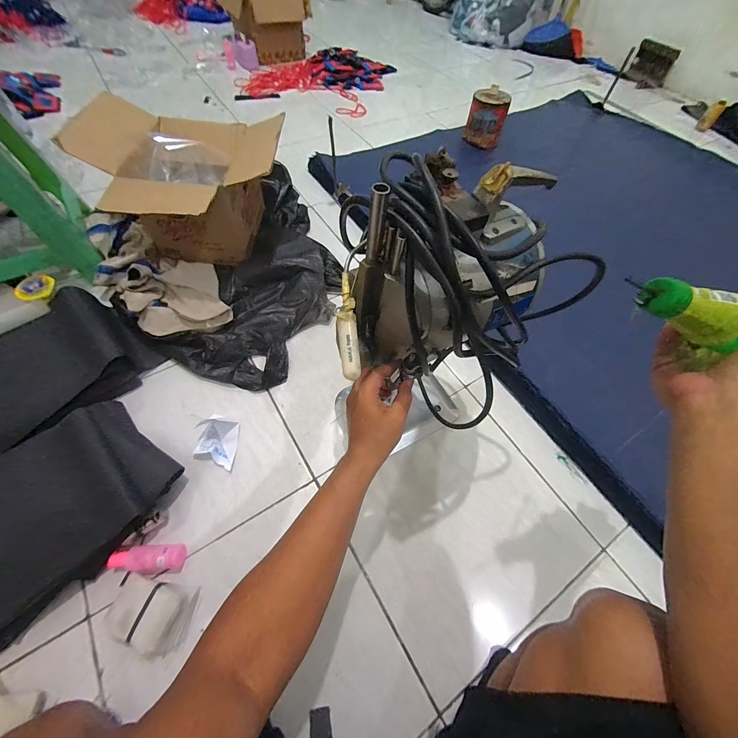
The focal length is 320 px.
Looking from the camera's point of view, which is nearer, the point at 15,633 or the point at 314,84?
the point at 15,633

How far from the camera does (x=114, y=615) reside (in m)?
0.50

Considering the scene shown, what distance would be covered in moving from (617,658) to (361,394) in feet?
1.02

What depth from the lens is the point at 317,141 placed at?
132.8 cm

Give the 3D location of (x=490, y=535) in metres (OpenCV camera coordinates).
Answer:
(0.230, 0.315, 0.599)

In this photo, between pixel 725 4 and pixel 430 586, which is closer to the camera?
pixel 430 586

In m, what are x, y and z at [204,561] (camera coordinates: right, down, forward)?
(-0.284, 0.334, 0.548)

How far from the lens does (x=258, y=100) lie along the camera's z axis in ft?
4.82

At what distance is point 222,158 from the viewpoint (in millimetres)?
796

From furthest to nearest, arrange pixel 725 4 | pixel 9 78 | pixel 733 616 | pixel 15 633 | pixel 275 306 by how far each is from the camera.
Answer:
pixel 725 4 > pixel 9 78 > pixel 275 306 > pixel 15 633 > pixel 733 616

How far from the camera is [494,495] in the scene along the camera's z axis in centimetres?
63.7

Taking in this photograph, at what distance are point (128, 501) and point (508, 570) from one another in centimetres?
67.5

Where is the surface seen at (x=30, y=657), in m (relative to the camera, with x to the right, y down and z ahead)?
(-0.502, 0.428, 0.469)

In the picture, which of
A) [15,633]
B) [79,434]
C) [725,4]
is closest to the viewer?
[15,633]

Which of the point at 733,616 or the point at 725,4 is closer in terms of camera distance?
the point at 733,616

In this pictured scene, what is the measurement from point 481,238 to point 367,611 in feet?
1.94

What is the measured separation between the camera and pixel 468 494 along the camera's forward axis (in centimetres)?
63.2

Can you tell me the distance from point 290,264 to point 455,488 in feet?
2.21

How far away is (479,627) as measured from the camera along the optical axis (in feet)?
1.75

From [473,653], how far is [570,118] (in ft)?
6.79

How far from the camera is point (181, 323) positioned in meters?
0.75

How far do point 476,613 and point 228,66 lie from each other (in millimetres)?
2339

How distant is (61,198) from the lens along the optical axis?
0.86 m
